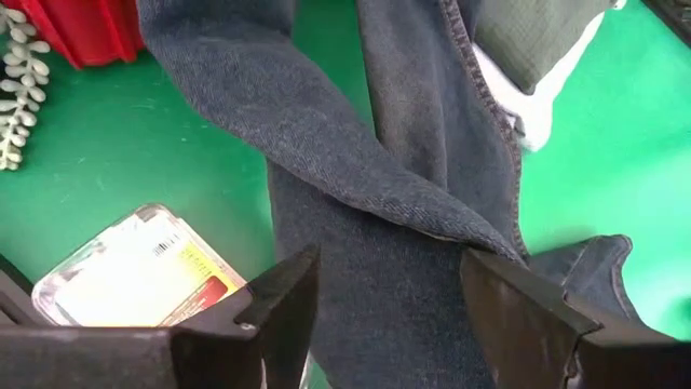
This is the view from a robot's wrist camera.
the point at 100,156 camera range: 24.6 cm.
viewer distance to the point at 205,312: 6.4 cm.
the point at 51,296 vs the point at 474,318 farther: The point at 51,296.
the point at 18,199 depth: 22.3 cm.
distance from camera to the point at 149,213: 21.0 cm.
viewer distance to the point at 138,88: 26.9 cm.
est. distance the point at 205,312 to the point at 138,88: 26.8 cm.
